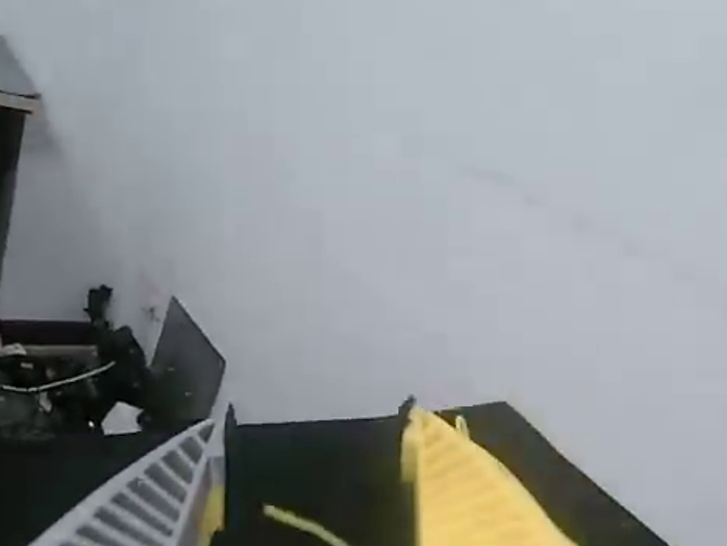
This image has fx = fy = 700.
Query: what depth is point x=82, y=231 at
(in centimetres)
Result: 182.3
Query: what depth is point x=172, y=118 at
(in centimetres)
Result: 143.0
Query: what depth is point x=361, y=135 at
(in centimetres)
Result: 99.7
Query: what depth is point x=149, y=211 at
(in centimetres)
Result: 155.3
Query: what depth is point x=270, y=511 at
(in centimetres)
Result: 55.7
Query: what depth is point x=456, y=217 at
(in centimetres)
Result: 86.6
